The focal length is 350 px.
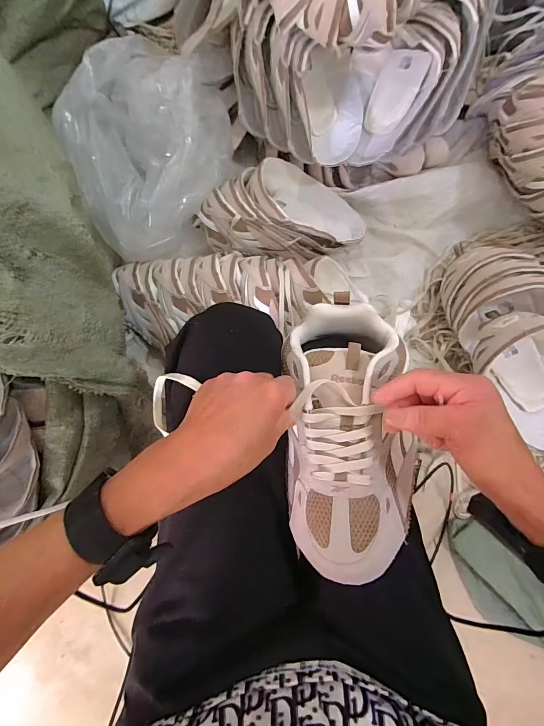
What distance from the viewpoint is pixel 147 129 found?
0.537 m

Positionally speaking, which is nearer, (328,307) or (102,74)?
(328,307)

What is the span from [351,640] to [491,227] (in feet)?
2.579

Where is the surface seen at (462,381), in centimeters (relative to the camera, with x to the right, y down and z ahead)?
(12.9, 1.3, 23.6)

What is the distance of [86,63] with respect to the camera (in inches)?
22.34

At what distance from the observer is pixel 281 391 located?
0.806 feet

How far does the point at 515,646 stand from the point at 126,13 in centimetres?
164.2

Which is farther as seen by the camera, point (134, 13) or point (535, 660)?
point (134, 13)

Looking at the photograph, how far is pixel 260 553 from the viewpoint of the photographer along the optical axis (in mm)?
350

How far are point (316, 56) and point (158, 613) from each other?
846 millimetres

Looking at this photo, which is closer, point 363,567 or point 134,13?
point 363,567

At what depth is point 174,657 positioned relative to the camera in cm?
29.6

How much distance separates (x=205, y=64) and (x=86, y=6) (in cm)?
33.6

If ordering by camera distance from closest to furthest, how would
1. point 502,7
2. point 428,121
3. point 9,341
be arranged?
point 9,341
point 428,121
point 502,7

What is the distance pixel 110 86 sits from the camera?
59.9 centimetres

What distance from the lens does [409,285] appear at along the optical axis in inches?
28.24

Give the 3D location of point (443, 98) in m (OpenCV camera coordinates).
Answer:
(0.302, -0.465, 0.609)

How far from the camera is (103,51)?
596 millimetres

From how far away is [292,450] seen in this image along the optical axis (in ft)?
1.088

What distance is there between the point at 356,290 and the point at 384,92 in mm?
357

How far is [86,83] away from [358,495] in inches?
28.57

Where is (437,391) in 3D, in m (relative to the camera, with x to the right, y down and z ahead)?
(0.116, 0.020, 0.243)

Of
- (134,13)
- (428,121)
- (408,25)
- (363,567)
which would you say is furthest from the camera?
(134,13)
